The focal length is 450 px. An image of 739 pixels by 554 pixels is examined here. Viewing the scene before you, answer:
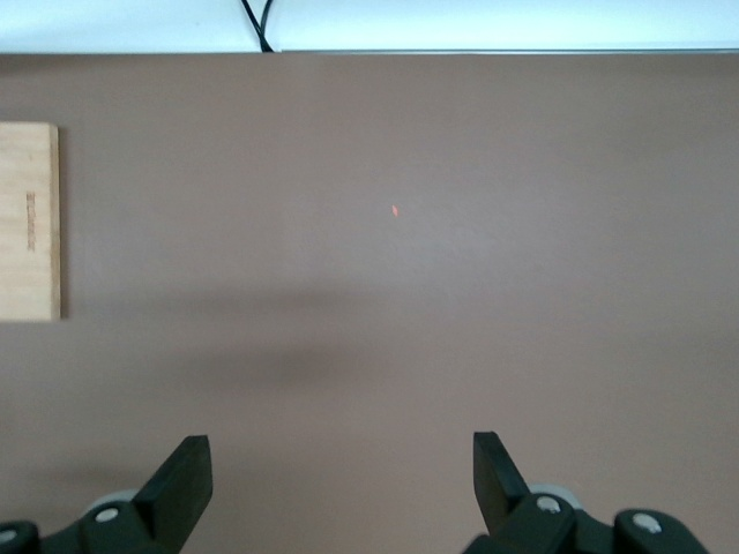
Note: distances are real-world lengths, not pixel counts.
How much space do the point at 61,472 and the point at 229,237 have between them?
0.370 metres

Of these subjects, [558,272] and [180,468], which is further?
[558,272]

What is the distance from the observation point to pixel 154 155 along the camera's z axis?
0.549m

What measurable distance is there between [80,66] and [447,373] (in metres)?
0.593

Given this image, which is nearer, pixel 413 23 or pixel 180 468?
pixel 180 468

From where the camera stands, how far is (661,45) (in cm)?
54.3

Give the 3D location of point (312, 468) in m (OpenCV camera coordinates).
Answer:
(-0.076, 0.240, 0.565)

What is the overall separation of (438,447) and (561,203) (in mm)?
342

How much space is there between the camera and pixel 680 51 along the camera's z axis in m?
0.547

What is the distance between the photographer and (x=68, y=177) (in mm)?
550

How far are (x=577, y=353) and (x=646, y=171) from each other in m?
0.243

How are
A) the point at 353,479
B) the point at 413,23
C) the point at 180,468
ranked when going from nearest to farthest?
the point at 180,468, the point at 413,23, the point at 353,479

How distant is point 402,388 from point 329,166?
29.0cm

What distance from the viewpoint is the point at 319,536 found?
22.35 inches

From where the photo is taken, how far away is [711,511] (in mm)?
567

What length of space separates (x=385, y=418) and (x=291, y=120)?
1.274 ft

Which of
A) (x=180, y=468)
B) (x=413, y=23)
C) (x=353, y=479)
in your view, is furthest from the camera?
(x=353, y=479)

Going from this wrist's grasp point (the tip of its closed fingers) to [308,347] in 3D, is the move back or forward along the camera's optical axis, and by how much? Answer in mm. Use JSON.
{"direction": "forward", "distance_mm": 395}

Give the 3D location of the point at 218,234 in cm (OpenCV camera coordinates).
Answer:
(-19.0, -5.5, 55.3)

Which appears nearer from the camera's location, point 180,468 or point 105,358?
point 180,468

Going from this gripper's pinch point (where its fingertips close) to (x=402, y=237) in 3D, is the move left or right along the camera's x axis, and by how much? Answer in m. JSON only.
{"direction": "right", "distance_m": 0.048}

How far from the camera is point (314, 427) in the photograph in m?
0.563

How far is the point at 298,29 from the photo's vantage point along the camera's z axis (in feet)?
1.752

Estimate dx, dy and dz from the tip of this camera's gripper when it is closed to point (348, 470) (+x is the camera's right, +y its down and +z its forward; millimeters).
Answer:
(-20, 183, 401)

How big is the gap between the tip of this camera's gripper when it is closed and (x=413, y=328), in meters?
0.399

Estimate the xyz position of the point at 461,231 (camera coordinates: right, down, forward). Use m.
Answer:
(0.110, -0.059, 0.554)

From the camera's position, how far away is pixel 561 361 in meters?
0.560
